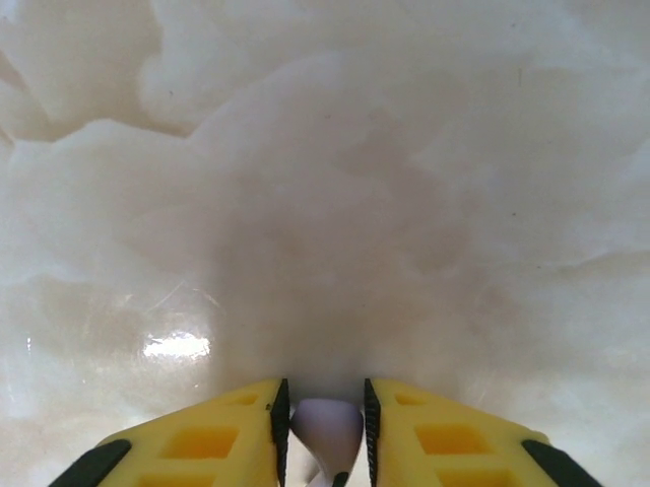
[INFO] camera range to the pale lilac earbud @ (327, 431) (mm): 87
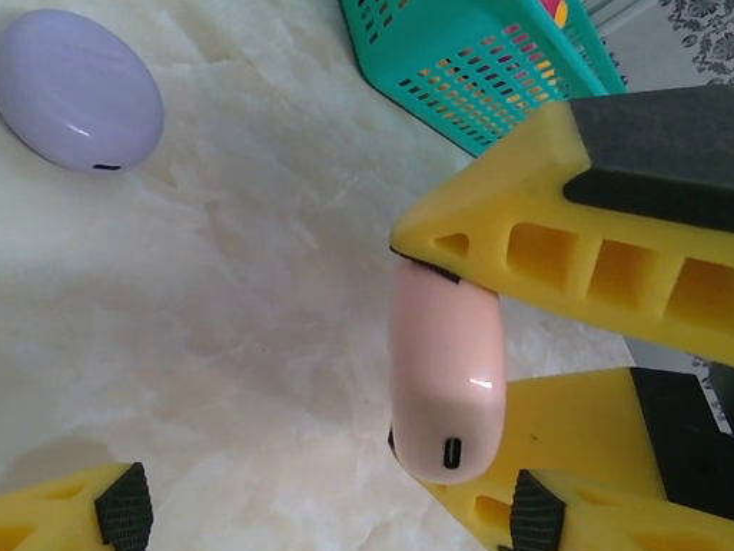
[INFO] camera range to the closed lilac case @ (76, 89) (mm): 147
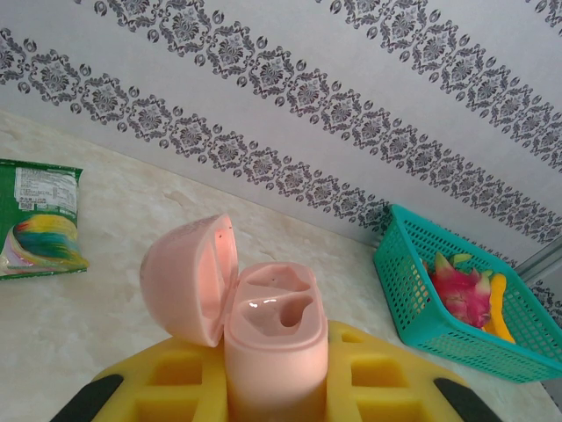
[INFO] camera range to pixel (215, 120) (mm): 494
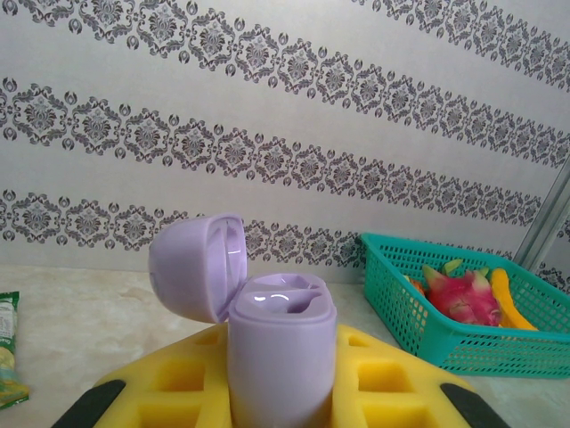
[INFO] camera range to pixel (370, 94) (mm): 532
